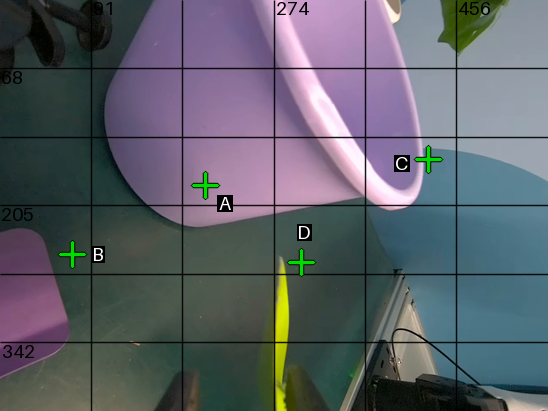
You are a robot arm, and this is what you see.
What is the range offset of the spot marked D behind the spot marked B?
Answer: approximately 21.1 cm
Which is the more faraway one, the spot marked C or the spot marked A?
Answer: the spot marked C
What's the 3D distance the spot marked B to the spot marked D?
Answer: approximately 27.3 cm
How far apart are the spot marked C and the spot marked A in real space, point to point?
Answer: approximately 55.2 cm
